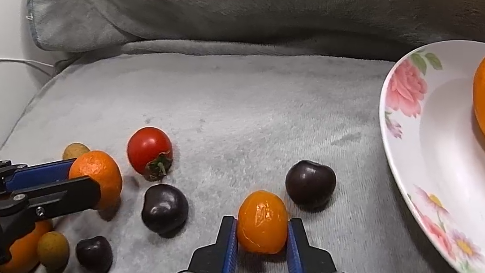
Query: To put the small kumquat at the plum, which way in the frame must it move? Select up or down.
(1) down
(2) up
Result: (2)
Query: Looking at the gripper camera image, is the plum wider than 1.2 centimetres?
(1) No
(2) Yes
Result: (2)
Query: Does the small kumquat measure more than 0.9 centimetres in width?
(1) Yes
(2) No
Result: (1)
